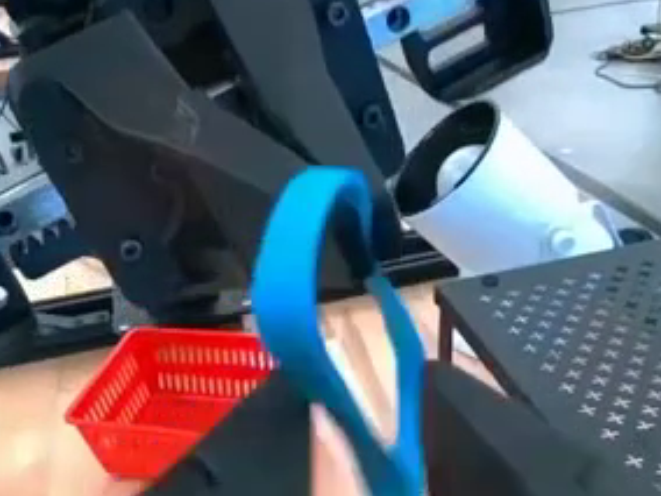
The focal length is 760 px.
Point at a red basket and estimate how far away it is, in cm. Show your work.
Position in the image: (175, 376)
Edge pixels: (93, 453), (222, 331)
Apparent span = √((222 − 93)² + (453 − 331)²) = 178 px
Real span ≈ 12.7 cm
Depth = focal length × real span ÷ apparent span = 760 × 12.7 ÷ 178 = 54.2 cm
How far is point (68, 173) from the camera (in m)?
0.15
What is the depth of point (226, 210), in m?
0.13
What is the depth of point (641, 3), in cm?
481.8
